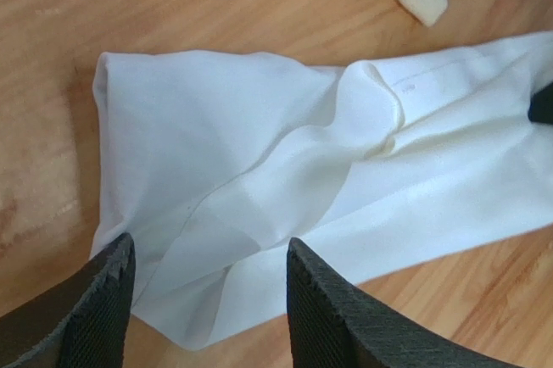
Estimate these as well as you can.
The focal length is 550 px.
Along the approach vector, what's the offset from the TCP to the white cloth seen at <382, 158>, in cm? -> 4.5
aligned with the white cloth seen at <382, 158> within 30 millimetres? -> Nope.
